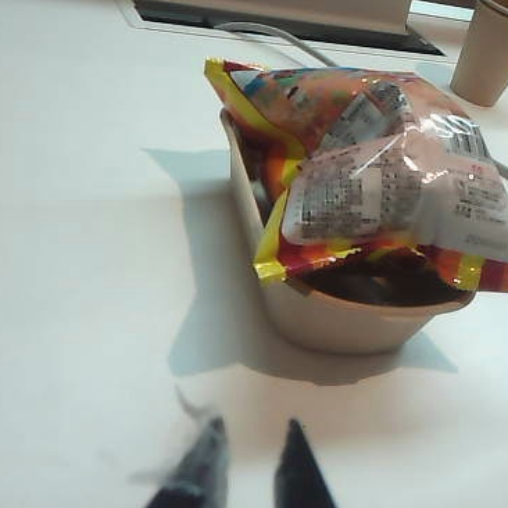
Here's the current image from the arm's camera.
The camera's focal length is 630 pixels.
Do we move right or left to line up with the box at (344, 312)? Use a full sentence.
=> The side of the gripper that the box at (344, 312) is on is the right.
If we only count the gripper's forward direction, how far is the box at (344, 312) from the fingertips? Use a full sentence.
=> Depth-wise, along the approach, the box at (344, 312) lies in front of the fingers by 14.7cm.
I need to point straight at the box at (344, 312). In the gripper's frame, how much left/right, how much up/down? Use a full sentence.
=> The in-plane displacement from the gripper axis to the box at (344, 312) amounts to 2.1cm right and 9.8cm down.
